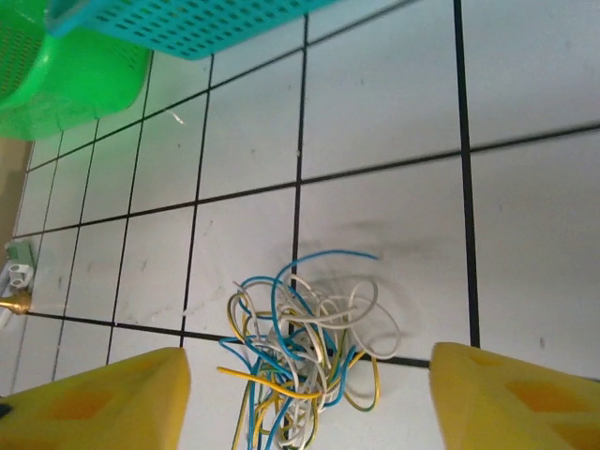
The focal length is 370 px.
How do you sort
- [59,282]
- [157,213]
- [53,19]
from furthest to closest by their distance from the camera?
[59,282], [157,213], [53,19]

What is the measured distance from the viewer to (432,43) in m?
0.20

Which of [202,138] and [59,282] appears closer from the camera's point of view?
[202,138]

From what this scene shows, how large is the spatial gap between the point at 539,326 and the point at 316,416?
0.10 m

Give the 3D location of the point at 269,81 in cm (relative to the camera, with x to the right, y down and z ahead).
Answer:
(-2.2, -10.8, 27.0)

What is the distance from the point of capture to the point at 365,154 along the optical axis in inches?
8.30

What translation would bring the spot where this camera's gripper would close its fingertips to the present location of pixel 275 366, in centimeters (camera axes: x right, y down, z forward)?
(-1.4, 3.0, 8.1)

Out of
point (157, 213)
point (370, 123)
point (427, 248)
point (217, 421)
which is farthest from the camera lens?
point (157, 213)

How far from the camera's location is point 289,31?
268 millimetres

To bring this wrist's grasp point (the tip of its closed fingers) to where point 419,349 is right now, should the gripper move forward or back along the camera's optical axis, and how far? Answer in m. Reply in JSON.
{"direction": "forward", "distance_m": 0.080}

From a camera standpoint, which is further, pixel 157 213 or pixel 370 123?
pixel 157 213

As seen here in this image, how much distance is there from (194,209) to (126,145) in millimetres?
149

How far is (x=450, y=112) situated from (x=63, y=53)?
0.31m

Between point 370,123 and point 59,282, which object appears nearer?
point 370,123

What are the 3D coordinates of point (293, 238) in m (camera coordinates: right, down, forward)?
(-0.004, 0.006, 0.229)

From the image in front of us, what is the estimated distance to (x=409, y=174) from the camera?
0.19 m

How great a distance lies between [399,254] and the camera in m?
0.19

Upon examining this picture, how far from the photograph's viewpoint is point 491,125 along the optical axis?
173 millimetres

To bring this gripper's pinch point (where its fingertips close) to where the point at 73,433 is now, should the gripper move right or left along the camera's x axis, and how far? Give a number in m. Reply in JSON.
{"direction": "left", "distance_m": 0.037}

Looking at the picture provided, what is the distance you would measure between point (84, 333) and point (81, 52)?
256 millimetres

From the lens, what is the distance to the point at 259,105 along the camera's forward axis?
0.27 metres

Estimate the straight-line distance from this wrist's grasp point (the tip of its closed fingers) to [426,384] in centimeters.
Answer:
10.0

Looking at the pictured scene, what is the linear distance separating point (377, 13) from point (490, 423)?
0.23m

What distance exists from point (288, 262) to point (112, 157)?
273 mm

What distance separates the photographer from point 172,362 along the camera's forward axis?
3.38 inches

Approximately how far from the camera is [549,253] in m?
0.15

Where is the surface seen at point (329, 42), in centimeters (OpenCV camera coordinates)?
(2.0, -12.3, 24.4)
